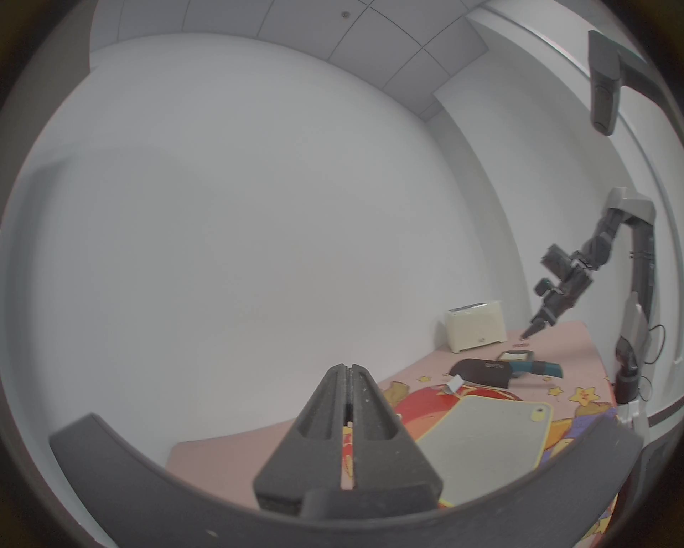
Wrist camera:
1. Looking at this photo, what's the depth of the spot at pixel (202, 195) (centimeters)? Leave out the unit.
39.6
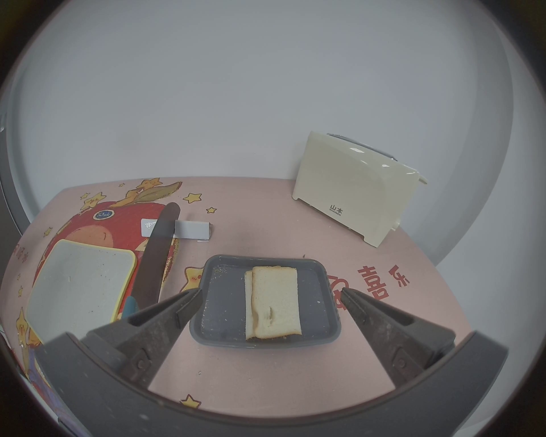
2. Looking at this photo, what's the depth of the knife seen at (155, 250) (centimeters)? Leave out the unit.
14.0
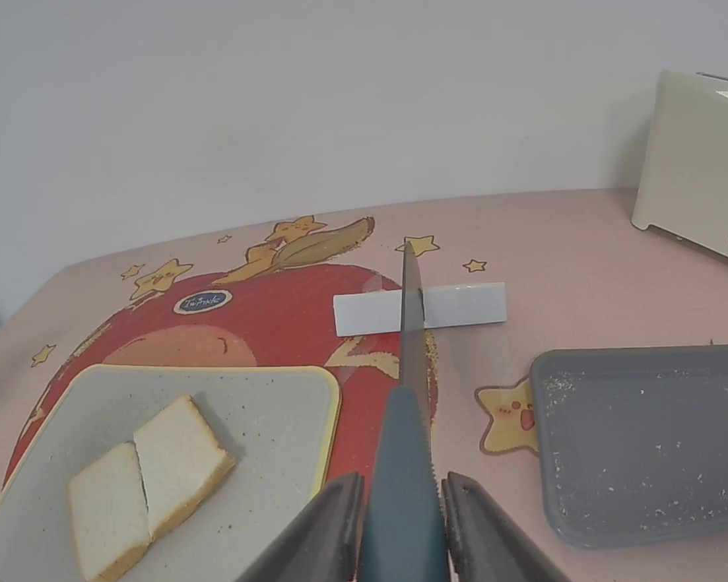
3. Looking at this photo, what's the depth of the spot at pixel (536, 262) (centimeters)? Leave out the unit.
27.3
